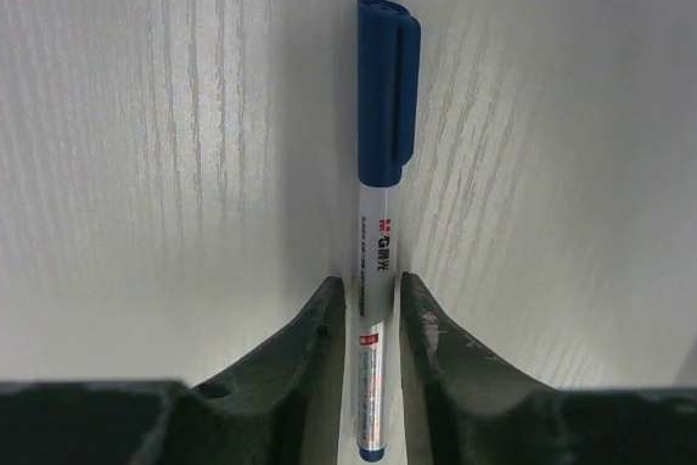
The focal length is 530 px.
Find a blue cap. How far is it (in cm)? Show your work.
Pixel: (389, 29)
Edges: (389, 1), (389, 185)
Size in pixels = 185 - 1 = 184 px
Real size: about 4.2 cm
Depth = focal length * real size / size in pixels = 530 * 4.2 / 184 = 12.1 cm
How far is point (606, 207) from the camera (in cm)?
14.5
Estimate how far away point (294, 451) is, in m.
0.061
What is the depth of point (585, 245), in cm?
15.1
